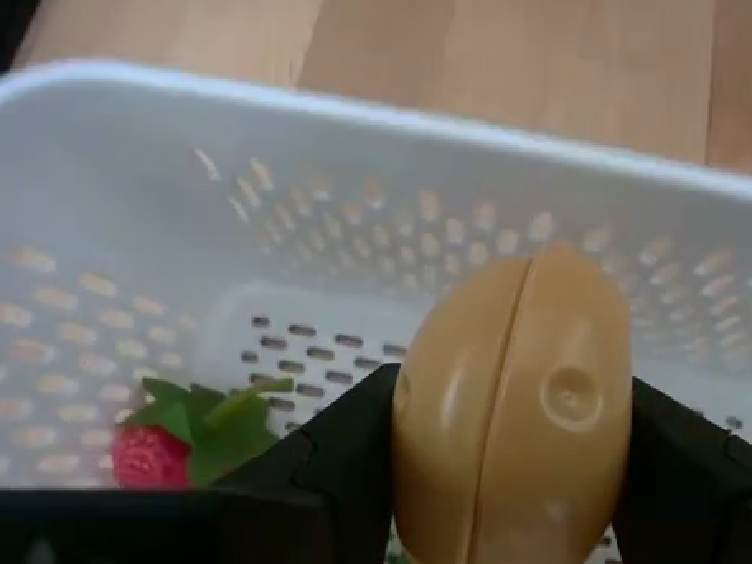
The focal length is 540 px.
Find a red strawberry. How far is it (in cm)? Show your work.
Position in the image: (150, 454)
Edge pixels: (112, 457), (187, 457)
Span in pixels = 187 - 112 = 75 px
True span ≈ 1.7 cm
Distance from the camera = focal length · true span / span in pixels = 540 · 1.7 / 75 = 12.2 cm
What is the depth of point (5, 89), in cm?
8.4
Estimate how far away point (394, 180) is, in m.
0.10
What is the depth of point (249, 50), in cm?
18.6
